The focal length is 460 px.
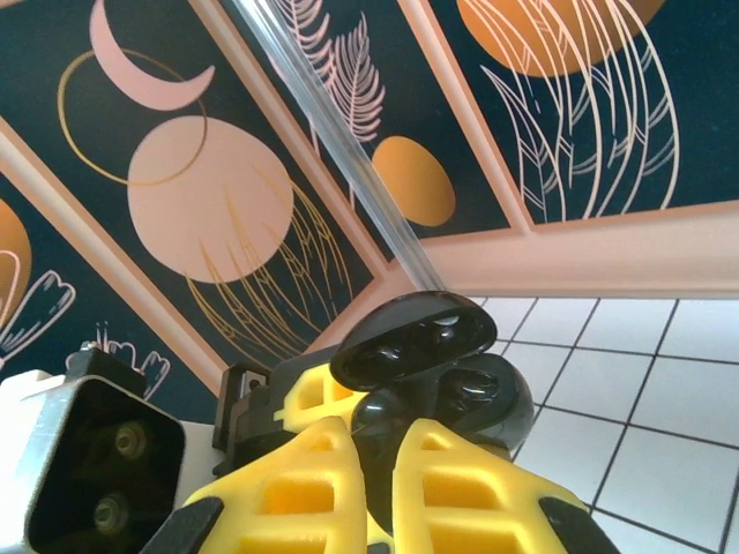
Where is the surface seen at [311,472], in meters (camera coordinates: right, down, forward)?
(-0.009, 0.030, 0.071)

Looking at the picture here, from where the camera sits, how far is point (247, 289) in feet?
2.389

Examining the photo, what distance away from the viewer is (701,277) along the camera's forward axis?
1.878 feet

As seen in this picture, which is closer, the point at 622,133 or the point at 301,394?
the point at 301,394

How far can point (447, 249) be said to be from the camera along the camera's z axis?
86.4 centimetres

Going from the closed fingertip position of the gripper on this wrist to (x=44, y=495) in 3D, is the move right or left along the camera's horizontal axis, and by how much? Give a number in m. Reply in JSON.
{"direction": "left", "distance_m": 0.074}

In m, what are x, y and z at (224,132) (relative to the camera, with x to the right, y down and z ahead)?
(-0.226, -0.234, 0.710)

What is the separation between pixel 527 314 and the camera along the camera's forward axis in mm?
716

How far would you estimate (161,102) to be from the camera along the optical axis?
0.653 meters

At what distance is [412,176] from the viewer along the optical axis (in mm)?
788

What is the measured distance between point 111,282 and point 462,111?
537 mm

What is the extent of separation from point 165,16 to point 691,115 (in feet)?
2.267

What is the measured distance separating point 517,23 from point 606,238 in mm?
304

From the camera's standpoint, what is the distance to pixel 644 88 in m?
0.476

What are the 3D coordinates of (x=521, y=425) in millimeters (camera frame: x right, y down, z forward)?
(39, 36, 115)

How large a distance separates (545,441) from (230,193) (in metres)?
0.563

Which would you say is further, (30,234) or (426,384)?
(30,234)

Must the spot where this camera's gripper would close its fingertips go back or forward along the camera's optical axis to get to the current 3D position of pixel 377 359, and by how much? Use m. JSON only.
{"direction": "forward", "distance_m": 0.033}

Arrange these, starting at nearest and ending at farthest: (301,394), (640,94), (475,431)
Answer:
(475,431) → (301,394) → (640,94)

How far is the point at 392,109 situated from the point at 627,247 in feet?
1.313

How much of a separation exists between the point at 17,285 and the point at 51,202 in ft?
0.363

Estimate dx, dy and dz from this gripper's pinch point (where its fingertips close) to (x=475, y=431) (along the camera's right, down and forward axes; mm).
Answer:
(24, 2, 18)

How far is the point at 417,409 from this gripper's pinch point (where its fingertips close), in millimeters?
25

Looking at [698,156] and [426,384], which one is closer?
[426,384]

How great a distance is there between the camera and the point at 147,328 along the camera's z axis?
0.639 meters

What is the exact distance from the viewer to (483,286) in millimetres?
858

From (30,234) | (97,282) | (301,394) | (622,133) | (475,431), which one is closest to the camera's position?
(475,431)
